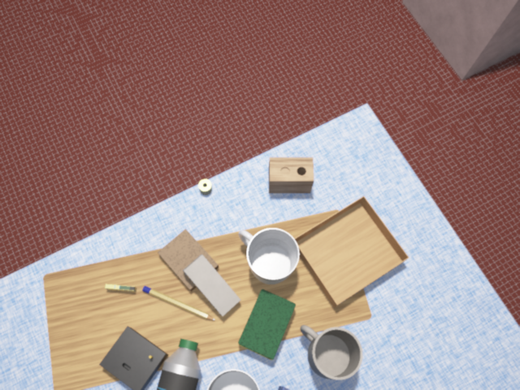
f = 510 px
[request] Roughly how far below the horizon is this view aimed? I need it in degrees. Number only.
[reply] 70
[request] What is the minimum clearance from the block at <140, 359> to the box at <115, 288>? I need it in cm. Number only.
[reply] 5.9
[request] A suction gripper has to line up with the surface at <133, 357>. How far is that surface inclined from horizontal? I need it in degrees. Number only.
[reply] 0
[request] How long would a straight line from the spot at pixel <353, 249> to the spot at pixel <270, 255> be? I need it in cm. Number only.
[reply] 14.9
